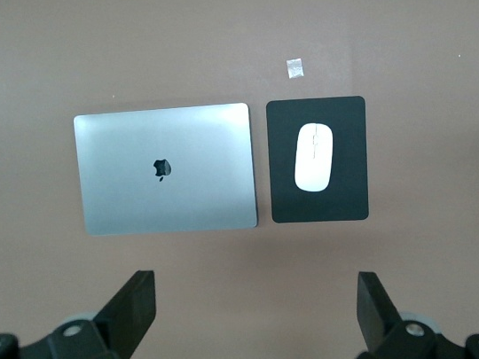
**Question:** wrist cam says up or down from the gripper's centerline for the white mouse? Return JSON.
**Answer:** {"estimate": "up"}

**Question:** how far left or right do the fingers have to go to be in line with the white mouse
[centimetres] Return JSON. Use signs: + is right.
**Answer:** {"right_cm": 6.8}

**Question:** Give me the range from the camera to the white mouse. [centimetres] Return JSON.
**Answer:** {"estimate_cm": 56.2}

